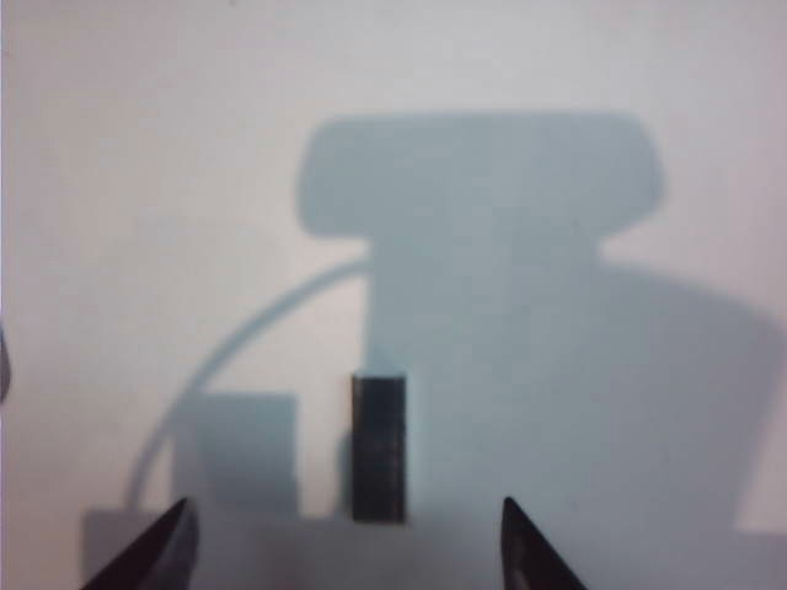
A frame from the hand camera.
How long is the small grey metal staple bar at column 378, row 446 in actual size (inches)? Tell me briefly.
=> 1.4 in end to end.
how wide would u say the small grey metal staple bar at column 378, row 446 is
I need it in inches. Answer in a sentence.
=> I'd say 0.5 in.
